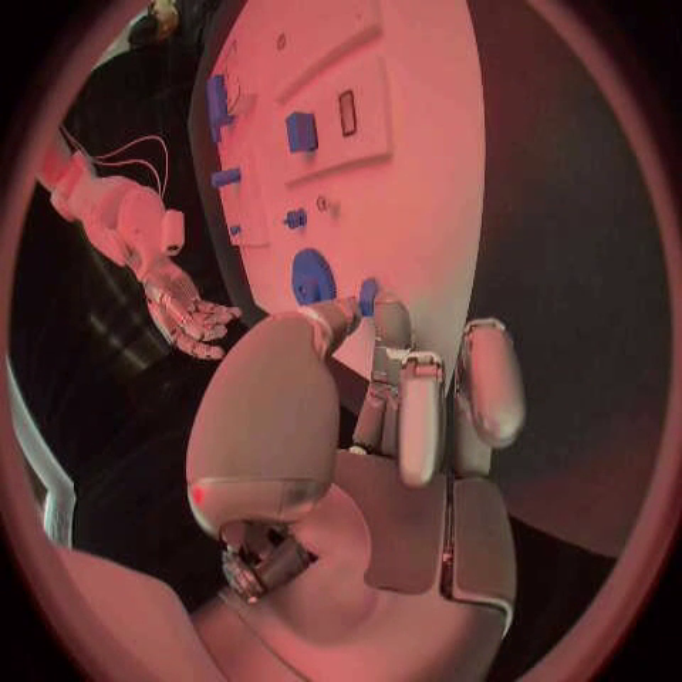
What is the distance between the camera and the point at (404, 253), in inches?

4.6 inches

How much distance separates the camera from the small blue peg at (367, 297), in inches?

5.1 inches

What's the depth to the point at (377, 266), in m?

0.137 meters

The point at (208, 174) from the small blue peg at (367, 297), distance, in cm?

48.8 centimeters

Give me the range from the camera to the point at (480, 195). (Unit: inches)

2.8 inches

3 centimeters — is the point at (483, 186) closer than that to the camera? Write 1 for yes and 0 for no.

0

